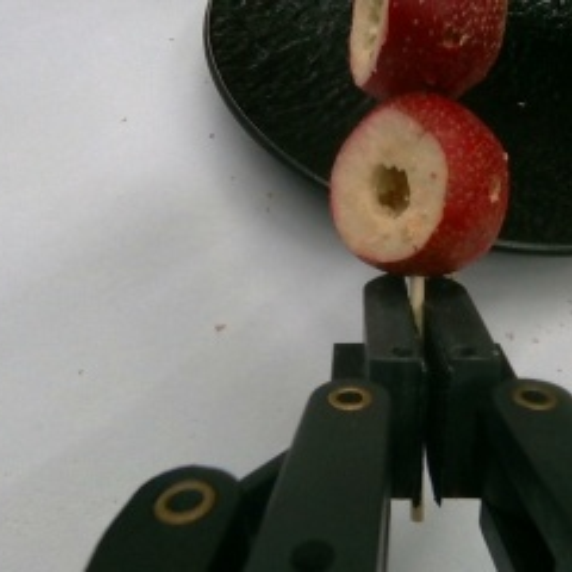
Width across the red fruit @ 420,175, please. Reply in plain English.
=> To grasp the red fruit @ 420,175, the gripper must open about 0.030 meters.
